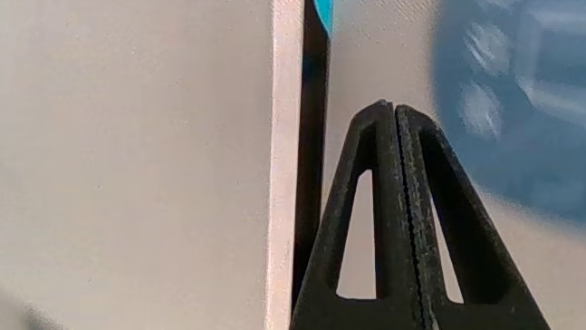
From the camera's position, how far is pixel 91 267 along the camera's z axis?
34.1 cm

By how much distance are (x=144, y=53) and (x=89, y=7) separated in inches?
1.62

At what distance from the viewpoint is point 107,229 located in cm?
31.8

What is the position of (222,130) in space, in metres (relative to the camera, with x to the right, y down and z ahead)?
(-0.028, -0.014, 0.238)

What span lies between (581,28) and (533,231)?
0.196 feet

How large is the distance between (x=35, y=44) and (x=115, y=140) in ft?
0.237

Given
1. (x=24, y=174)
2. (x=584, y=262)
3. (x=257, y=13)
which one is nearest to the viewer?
(x=584, y=262)

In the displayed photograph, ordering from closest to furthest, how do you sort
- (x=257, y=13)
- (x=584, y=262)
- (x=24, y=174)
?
1. (x=584, y=262)
2. (x=257, y=13)
3. (x=24, y=174)

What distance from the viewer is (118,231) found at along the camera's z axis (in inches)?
12.29

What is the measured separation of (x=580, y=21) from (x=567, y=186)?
0.147 ft

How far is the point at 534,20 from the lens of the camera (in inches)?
5.98

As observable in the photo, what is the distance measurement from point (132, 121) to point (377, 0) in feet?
0.451

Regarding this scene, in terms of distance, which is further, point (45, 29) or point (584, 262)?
point (45, 29)

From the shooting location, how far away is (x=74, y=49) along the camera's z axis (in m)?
0.291

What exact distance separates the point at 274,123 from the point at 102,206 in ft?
0.444

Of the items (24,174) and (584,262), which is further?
(24,174)

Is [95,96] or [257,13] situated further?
[95,96]

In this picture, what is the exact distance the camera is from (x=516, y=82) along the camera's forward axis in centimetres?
16.0

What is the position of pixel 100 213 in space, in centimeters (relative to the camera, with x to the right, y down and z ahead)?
(-10.0, 2.5, 31.9)

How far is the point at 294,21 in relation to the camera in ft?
0.676

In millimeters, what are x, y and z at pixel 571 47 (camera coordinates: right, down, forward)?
(72, -30, 147)

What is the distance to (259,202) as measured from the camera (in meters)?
0.237

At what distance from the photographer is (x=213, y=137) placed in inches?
9.58
